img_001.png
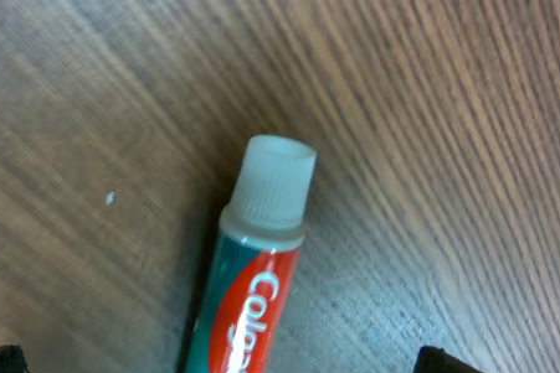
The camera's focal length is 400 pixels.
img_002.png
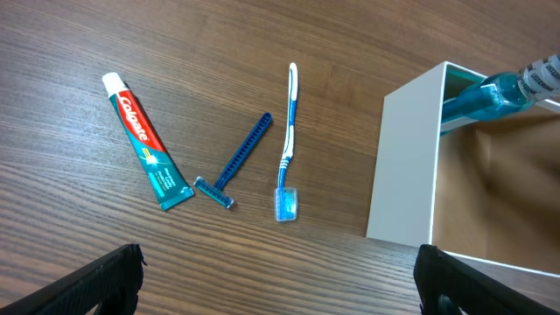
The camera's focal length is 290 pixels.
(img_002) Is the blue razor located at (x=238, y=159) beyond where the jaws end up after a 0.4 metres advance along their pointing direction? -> no
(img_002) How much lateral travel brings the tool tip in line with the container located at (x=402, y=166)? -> About 0.13 metres to the right.
